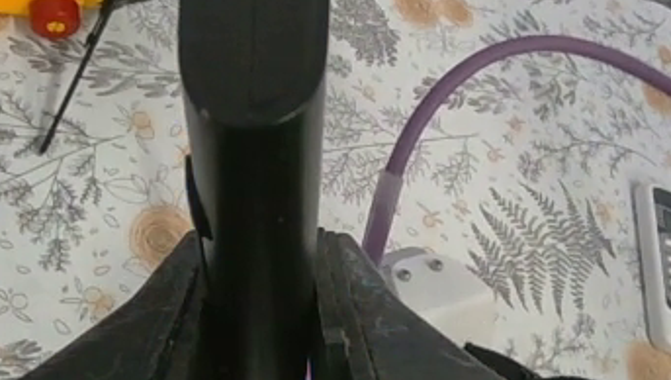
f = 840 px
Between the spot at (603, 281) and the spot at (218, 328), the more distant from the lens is the spot at (603, 281).
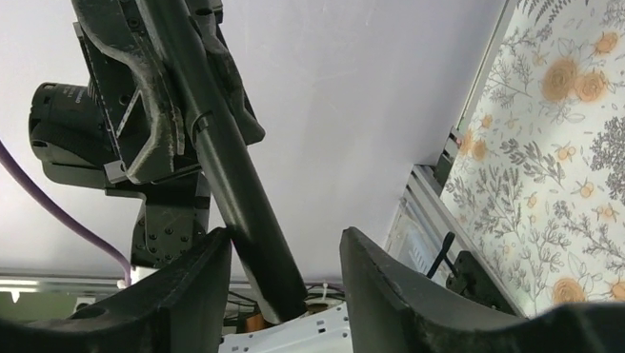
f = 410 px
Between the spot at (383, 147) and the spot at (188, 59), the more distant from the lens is the spot at (383, 147).
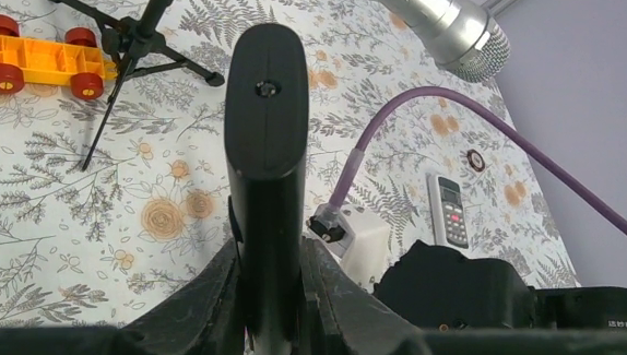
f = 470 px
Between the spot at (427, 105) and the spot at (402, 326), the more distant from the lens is the spot at (427, 105).
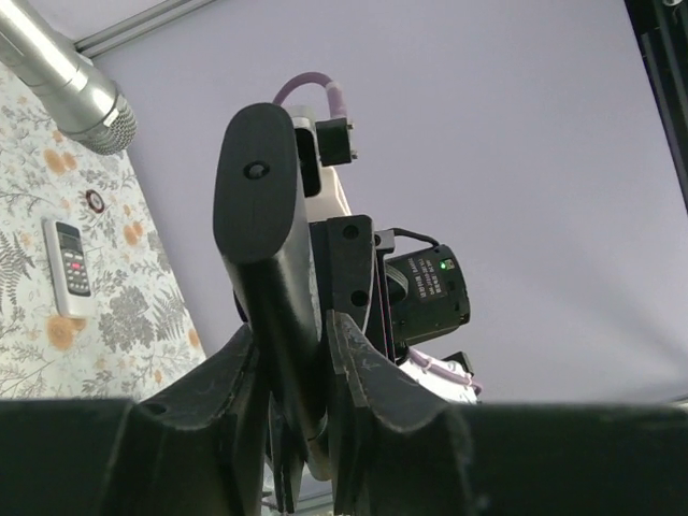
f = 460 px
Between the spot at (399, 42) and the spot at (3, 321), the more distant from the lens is the spot at (399, 42).
